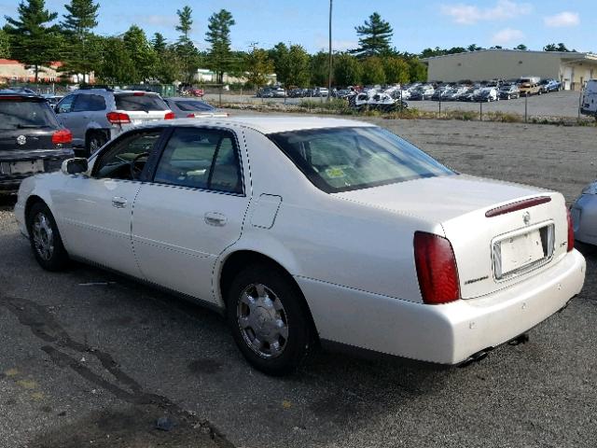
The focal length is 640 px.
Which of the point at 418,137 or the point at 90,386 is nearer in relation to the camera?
the point at 90,386

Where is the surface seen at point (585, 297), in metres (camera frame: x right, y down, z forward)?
(2.32, 0.59, 5.21)

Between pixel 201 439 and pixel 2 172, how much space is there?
6503mm

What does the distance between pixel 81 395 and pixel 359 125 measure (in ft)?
8.52

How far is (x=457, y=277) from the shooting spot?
309cm

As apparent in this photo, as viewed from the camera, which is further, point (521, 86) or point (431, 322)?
point (521, 86)

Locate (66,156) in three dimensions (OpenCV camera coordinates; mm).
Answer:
(-3231, -943, 8969)

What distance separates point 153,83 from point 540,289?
75070 mm

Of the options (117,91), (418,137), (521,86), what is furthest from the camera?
(521,86)

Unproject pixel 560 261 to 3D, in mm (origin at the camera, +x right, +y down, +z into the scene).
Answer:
(1564, 226, 3846)

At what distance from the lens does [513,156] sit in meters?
16.1

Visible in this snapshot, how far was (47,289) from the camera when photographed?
5418mm

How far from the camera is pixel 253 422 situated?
3.29 metres

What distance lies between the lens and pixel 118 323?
4664 millimetres

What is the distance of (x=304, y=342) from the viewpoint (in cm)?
357

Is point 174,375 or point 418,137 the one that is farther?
point 418,137

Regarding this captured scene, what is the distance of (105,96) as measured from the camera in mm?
14320

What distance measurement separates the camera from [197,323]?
185 inches

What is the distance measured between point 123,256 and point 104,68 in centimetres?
7656

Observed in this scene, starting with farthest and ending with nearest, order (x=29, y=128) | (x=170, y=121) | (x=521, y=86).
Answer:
(x=521, y=86) > (x=29, y=128) > (x=170, y=121)

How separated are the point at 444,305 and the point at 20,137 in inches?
283

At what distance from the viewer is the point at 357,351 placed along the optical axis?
3.34 m

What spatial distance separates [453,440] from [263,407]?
1.00 m
